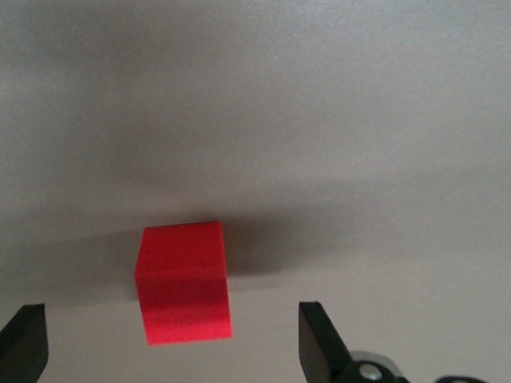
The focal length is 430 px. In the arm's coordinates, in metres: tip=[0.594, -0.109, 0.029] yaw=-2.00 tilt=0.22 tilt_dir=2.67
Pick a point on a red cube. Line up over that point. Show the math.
Red cube: pixel (180, 270)
Going straight down, the gripper lands at: (173, 301)
Error right in the picture ≈ 0.003 m
Error up in the picture ≈ 0.013 m
Picture right, in the arm's axes = (cos(yaw), sin(yaw)) = (cos(-2.00), sin(-2.00)) = (-0.416, -0.909)
Picture up, in the arm's axes = (-sin(yaw), cos(yaw)) = (0.909, -0.416)
Move = error right × picture right + error up × picture up = 0.003 × (-0.416, -0.909) + 0.013 × (0.909, -0.416) = (0.011, -0.008) m
Target = tip + move = (0.594, -0.109) + (0.011, -0.008) = (0.605, -0.117) m
Distance to move = √(0.011² + (-0.008)²) = 0.014 m
Lined up before moving (within 0.02 m)? 0.014 < 0.02, so yes
